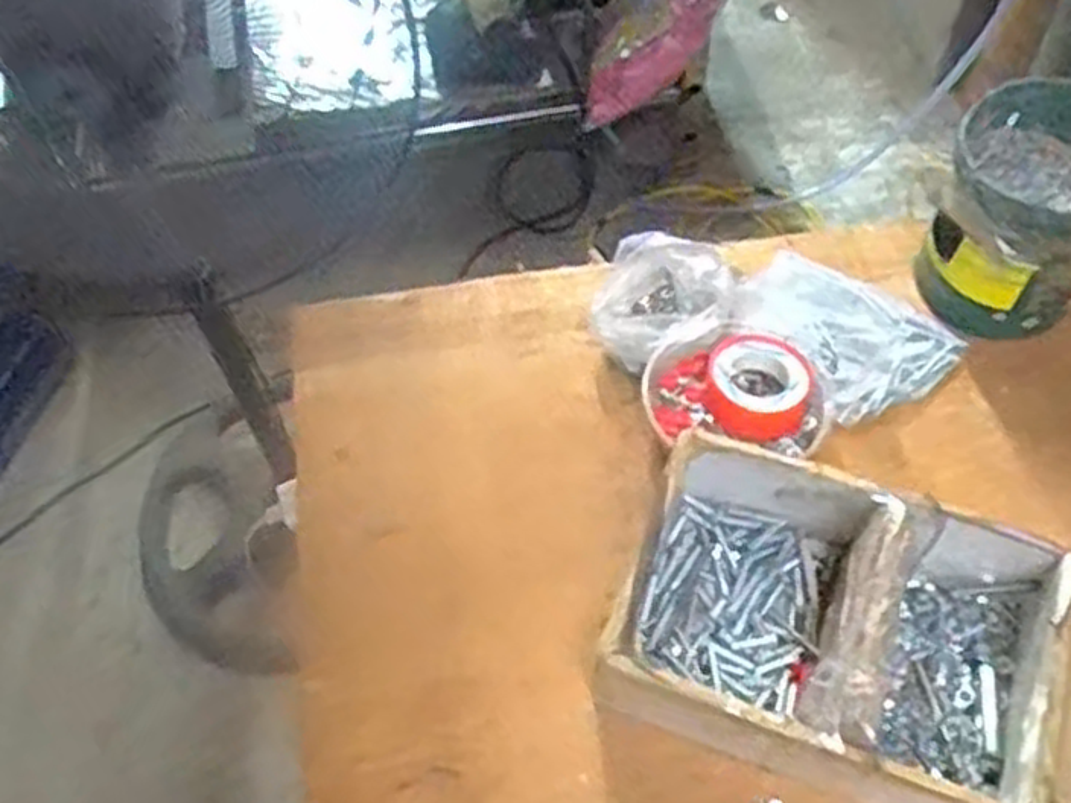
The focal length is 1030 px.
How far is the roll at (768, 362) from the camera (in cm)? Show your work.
Endpoints: (704, 388), (817, 388)
Physical span ≈ 7.2 cm
Apparent span = 817 − 704 = 113 px
Distance from the camera = focal length × physical span ÷ apparent span = 1030 × 7.2 ÷ 113 = 65.6 cm
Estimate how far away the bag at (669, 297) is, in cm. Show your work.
Endpoints: (602, 347), (716, 247)
Physical span ≈ 10.3 cm
Apparent span = √((716 − 602)² + (347 − 247)²) = 152 px
Distance from the camera = focal length × physical span ÷ apparent span = 1030 × 10.3 ÷ 152 = 69.8 cm
